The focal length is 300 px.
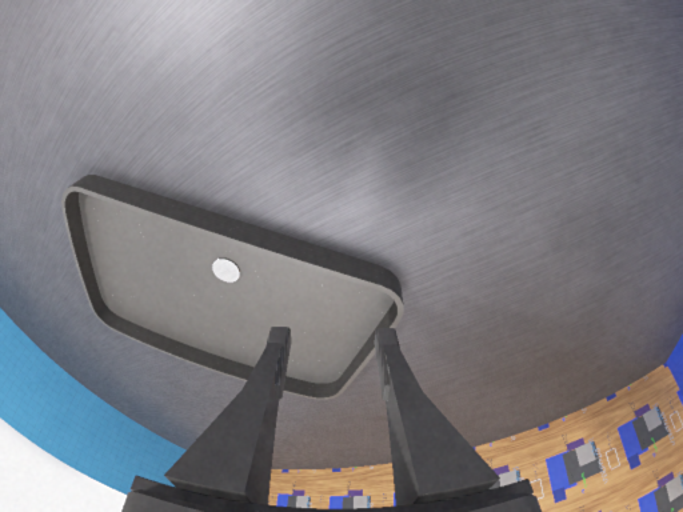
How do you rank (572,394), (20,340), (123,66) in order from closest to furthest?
(123,66)
(572,394)
(20,340)

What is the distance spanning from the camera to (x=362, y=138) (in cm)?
16.2

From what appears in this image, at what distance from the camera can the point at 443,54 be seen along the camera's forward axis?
129 millimetres

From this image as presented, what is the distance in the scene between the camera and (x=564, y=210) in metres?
0.18

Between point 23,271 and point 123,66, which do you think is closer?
point 123,66

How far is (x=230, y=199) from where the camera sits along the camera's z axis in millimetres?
191

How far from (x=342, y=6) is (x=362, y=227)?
0.448 feet

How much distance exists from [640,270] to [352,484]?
26.58 inches

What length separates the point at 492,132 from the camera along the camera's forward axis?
0.501 feet

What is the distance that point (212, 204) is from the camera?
7.62 inches

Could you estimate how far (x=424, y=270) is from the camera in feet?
0.71

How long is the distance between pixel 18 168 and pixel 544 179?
0.47 m

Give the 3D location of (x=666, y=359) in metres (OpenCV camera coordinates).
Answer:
(0.653, 0.208, 0.324)

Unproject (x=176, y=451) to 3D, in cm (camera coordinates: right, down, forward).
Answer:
(-47.6, 56.5, 65.3)

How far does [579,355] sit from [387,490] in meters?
0.48

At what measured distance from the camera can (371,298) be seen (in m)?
0.23

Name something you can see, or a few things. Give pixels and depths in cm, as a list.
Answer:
- tray (212, 314): 26.0 cm
- coin (226, 270): 22.2 cm

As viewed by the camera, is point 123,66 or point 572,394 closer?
point 123,66
